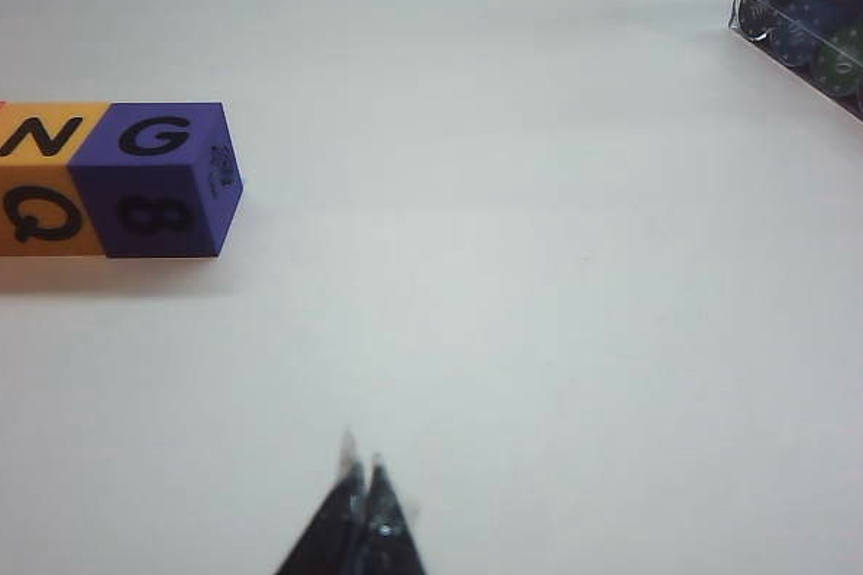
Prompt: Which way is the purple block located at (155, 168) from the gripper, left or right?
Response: Left.

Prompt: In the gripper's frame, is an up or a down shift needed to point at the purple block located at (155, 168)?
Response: Down.

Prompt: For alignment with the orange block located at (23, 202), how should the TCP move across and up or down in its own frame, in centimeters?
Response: 16.6 centimeters left, 5.7 centimeters down.

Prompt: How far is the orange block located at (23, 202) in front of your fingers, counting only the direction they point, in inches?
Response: 7.0 inches.

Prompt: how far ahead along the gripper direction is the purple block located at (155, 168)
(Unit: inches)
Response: 6.9 inches.

